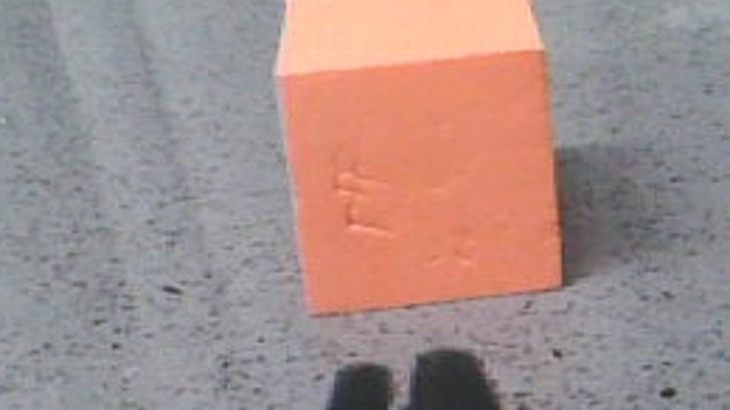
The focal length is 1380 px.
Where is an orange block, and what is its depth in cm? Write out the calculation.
Location: (414, 77)
Edges: (288, 154), (548, 125)
Span in the image = sqrt((548 - 288)**2 + (154 - 125)**2) = 262 px
True span ~ 5.8 cm
Depth = focal length * true span / span in the image = 1380 * 5.8 / 262 = 30.5 cm
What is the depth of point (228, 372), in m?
0.30
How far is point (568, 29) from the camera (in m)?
0.48
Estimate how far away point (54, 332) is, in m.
0.33
